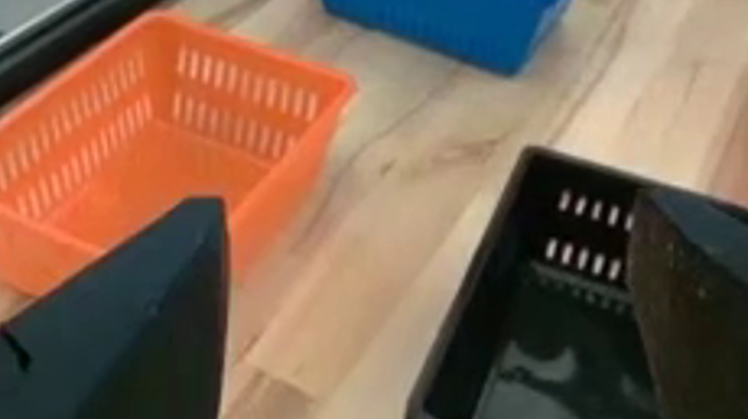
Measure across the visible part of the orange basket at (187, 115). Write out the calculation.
Actual size: about 16.2 cm
Edges: (3, 282), (301, 62)
Apparent size = sqrt((301 - 3)^2 + (282 - 62)^2) = 370 px
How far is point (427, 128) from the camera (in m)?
0.55
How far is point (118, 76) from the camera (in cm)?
49.1
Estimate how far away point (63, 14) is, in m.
0.58
